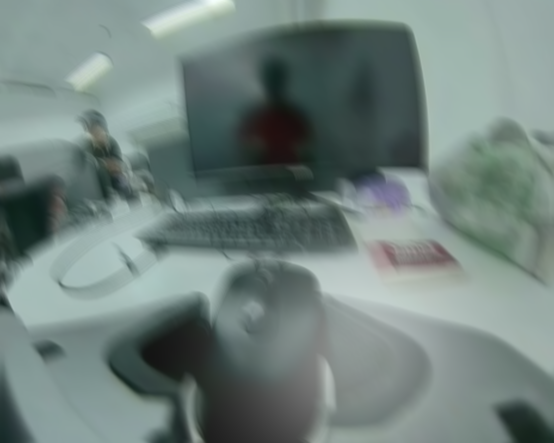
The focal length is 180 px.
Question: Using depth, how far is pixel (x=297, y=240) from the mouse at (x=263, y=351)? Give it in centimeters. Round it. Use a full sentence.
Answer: The actual distance between pixel (x=297, y=240) and the mouse at (x=263, y=351) is close to 22 centimeters.

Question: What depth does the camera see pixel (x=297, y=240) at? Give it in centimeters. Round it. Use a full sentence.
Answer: The depth of pixel (x=297, y=240) is 29 centimeters.

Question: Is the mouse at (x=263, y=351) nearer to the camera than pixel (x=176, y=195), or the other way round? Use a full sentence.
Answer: Of pixel (x=176, y=195) and the mouse at (x=263, y=351), the lower depth value goes to the mouse at (x=263, y=351).

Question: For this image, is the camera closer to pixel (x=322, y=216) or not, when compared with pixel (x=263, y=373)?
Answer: no

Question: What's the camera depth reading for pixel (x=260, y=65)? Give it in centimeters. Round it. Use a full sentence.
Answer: In camera coordinates, pixel (x=260, y=65) has a depth of 34 centimeters.

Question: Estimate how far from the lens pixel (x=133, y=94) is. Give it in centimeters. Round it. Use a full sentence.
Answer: The distance between the lens and pixel (x=133, y=94) is 274 centimeters.

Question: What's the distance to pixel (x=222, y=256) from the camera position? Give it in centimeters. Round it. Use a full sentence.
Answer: The camera is separated from pixel (x=222, y=256) by 32 centimeters.

